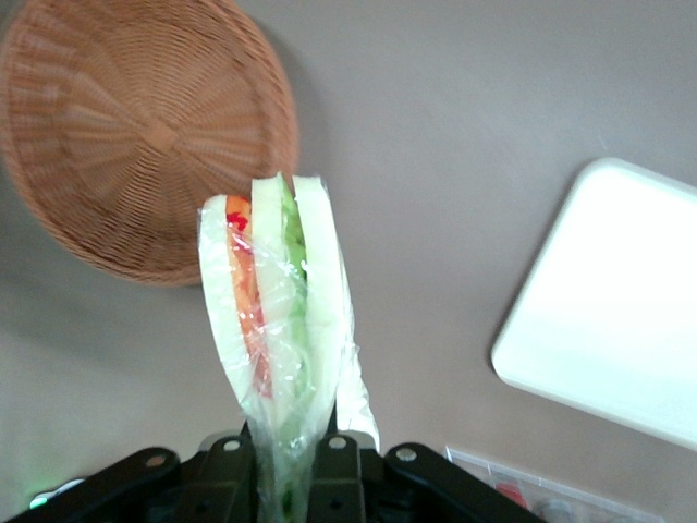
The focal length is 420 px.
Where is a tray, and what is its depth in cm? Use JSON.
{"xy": [610, 316], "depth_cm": 47.5}
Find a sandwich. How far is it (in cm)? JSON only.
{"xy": [278, 316], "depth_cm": 14.1}
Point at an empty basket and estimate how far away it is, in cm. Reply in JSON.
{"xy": [143, 131], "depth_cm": 43.3}
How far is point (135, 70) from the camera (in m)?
0.417
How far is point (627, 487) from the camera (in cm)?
53.9
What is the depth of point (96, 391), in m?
0.547
